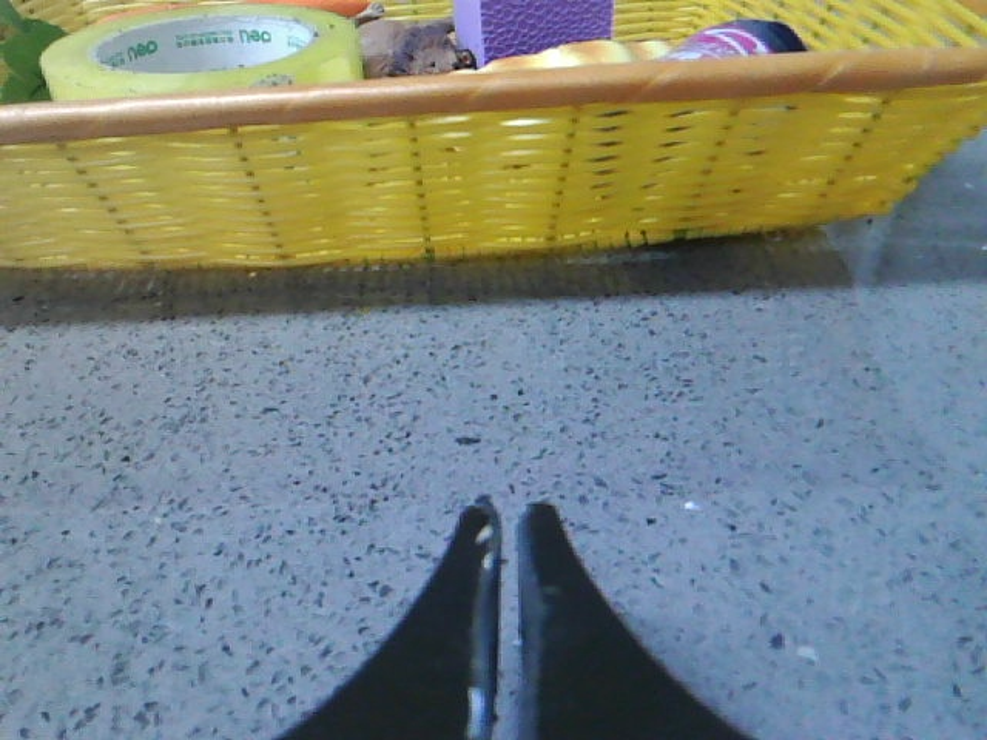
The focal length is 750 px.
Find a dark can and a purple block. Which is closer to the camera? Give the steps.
Dark can: pixel (745, 37), depth ≈ 26.0 cm
Purple block: pixel (495, 30), depth ≈ 32.2 cm
Depths: 26.0 < 32.2
Closer: dark can
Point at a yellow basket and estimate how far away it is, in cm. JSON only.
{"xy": [608, 154], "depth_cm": 20.7}
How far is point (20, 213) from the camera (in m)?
0.218
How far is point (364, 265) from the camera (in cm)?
25.8
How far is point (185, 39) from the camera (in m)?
0.313
